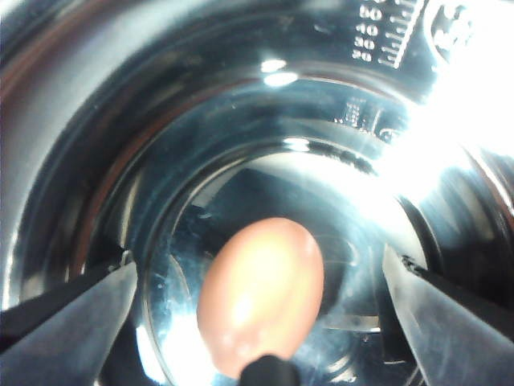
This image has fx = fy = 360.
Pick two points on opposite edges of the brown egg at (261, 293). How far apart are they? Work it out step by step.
True span: about 4.7 cm
Endpoints: (198, 319), (324, 269)
Apparent span = sqrt((324 - 198)^2 + (319 - 269)^2) = 136 px
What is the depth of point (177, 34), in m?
0.10
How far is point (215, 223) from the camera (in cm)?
16.9
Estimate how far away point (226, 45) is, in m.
0.11
